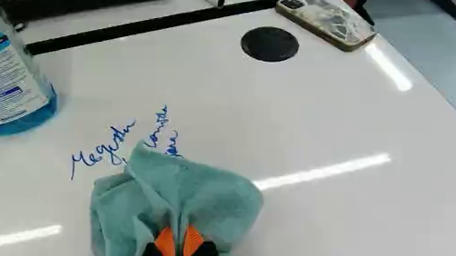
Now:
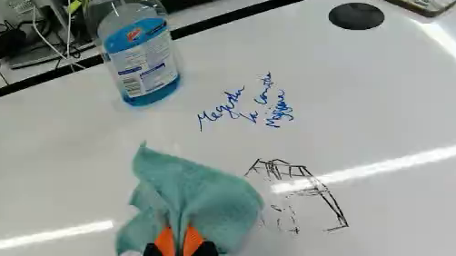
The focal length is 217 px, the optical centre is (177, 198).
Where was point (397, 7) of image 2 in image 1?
[314, 36]
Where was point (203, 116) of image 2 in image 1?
[78, 158]
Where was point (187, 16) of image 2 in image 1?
[86, 20]
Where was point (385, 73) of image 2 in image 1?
[289, 118]
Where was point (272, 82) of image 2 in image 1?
[166, 119]
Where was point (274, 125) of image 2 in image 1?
hidden
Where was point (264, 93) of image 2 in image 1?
[155, 134]
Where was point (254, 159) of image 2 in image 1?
hidden
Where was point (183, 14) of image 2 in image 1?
[83, 16]
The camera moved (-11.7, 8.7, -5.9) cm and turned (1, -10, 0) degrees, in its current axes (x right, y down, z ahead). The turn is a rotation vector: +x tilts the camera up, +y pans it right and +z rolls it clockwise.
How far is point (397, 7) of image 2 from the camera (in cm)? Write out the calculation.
Same point in image 1: (314, 36)
Lens distortion: too large to triangulate
Depth by eye: about 37.0 cm
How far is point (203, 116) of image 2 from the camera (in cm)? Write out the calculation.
Same point in image 1: (78, 158)
Lens distortion: small
Without the rotation = (78, 158) rotated by (-1, 10, 0) degrees = (121, 164)
Parallax in x = 121 - 203 = -82 px
Pixels from centre = 121 - 177 = -56 px
Depth = (focal length * move right - pixels from centre * move ahead) / parallax = (217 * (-11.7) - (-56) * (-5.9)) / (-82) = (-2538.9 - 330.4) / (-82) = -2869.3 / (-82) = 35.0 cm
